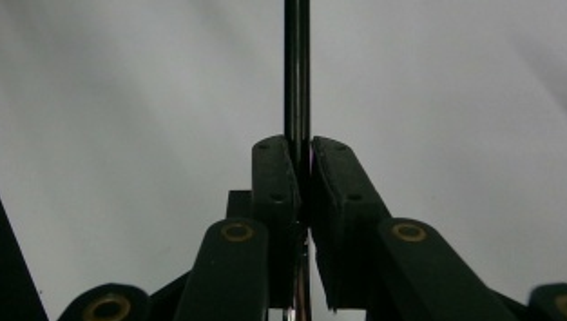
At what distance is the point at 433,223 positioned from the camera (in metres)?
0.20

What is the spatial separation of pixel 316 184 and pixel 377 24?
16.1 cm

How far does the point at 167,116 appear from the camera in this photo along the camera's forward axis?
21.8cm

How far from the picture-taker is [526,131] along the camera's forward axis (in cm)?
20.7

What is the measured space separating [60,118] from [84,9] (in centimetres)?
7.0

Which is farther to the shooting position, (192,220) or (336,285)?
(192,220)

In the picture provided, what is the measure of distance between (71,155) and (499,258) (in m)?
0.23

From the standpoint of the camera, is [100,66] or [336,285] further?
[100,66]

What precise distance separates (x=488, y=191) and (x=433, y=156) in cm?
3.1

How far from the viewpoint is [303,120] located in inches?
3.51

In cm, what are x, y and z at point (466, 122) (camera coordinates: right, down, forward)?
(9.5, -2.0, 21.0)

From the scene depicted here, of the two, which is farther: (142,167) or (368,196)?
(142,167)

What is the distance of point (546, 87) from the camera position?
21.0cm

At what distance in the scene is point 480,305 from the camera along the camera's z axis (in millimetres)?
55

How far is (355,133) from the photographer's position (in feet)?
0.69

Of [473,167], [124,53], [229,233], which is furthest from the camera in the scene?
[124,53]

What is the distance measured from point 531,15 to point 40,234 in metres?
0.29

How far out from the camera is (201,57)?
22.3 cm

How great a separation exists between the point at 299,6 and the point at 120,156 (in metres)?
0.16

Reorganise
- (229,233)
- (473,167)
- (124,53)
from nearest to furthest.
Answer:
(229,233)
(473,167)
(124,53)

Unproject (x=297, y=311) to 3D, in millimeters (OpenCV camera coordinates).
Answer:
(3, 33, 87)

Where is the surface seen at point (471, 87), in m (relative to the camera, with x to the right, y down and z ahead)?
(0.100, -0.039, 0.212)

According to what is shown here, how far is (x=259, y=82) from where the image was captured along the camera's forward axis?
21.9cm
